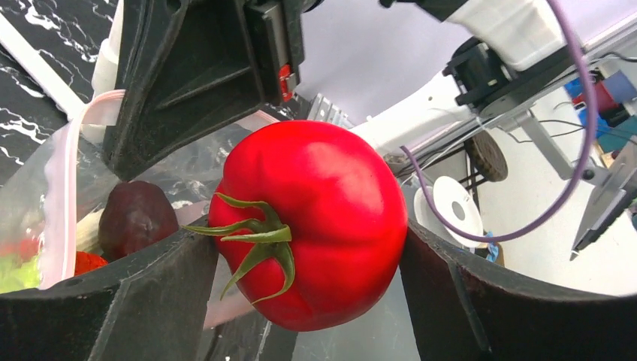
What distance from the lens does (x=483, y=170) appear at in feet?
5.32

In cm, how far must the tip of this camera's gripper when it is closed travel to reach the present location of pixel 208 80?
8.1

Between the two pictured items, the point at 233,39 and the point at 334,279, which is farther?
the point at 233,39

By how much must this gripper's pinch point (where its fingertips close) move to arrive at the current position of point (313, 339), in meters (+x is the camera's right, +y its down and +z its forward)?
(0.004, 0.231, 0.368)

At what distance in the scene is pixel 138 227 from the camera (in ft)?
1.00

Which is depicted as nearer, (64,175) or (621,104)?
(64,175)

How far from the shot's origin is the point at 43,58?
1.479 feet

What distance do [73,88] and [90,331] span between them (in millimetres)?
524

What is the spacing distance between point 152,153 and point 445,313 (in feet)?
0.46

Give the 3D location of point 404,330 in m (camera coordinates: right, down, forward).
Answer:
(0.185, 0.296, 0.651)

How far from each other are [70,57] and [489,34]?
554 mm

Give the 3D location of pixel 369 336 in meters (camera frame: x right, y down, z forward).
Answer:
(0.105, 0.280, 0.593)

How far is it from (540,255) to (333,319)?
2644mm

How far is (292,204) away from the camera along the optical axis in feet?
0.36

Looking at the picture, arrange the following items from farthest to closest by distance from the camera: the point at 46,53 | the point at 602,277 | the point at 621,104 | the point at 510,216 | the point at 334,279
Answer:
the point at 621,104 → the point at 510,216 → the point at 602,277 → the point at 46,53 → the point at 334,279

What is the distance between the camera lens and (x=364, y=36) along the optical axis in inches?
26.44

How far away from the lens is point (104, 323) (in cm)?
6.5

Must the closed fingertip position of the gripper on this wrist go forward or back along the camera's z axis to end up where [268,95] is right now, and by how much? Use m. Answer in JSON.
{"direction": "forward", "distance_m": 0.022}

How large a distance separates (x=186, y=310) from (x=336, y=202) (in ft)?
0.20

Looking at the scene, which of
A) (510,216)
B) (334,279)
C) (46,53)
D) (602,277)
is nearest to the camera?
(334,279)

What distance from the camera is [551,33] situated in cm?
31.2

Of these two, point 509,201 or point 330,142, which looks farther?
point 509,201

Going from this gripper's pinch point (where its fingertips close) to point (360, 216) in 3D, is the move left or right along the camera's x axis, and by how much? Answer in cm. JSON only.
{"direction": "right", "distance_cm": 1.8}

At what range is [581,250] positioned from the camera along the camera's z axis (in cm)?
57.0

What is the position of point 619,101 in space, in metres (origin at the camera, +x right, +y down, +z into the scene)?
(2.574, -0.692, 2.693)

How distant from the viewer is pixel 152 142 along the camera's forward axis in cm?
15.0
